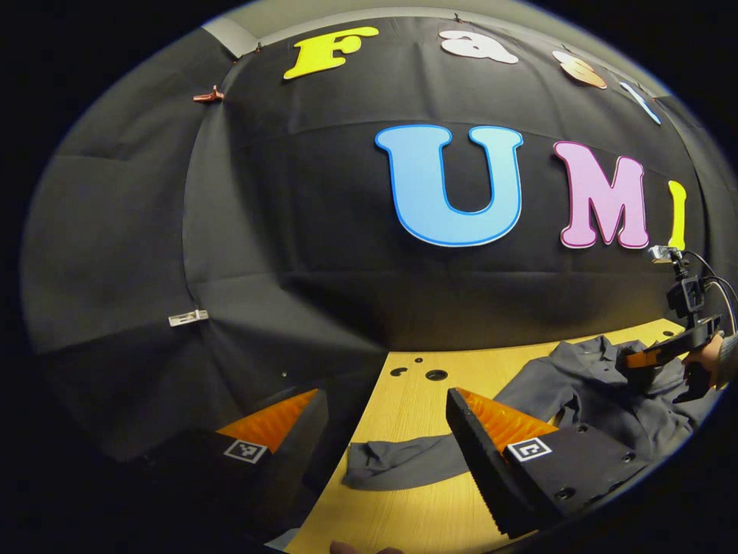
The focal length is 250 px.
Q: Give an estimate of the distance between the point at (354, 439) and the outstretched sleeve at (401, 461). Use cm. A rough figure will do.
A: 10
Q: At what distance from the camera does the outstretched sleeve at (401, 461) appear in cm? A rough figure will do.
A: 27
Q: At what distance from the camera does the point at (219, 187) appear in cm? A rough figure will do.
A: 51
